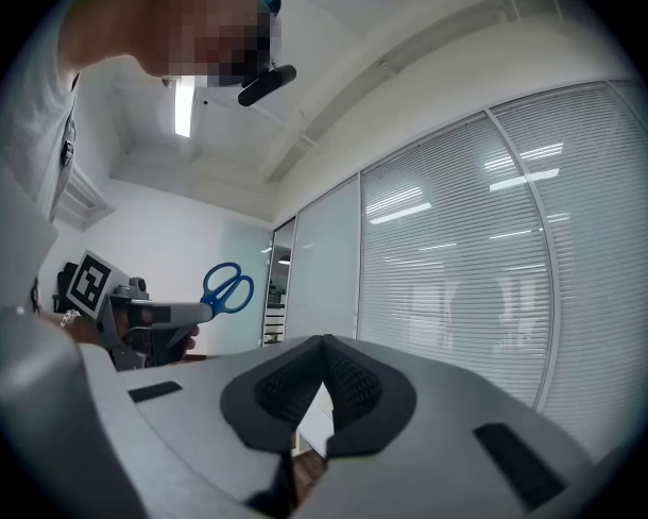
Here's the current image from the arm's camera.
lens-to-pixel (450,231) distance (meters): 0.7
estimated depth of pixel (302,152) (meters): 2.3
camera-to-pixel (404,152) distance (meters): 1.0
